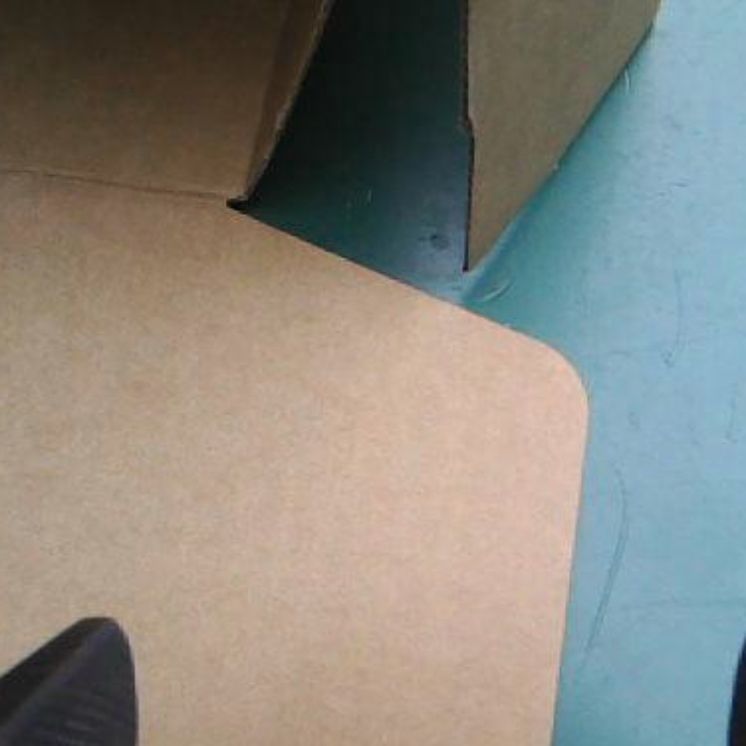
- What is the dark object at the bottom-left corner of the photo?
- A gripper finger
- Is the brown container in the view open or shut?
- The container is open.
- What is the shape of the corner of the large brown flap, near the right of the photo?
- The corner of the flap is rounded.
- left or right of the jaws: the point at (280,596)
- Left
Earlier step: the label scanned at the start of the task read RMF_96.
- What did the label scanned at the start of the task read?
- The label read RMF_96.
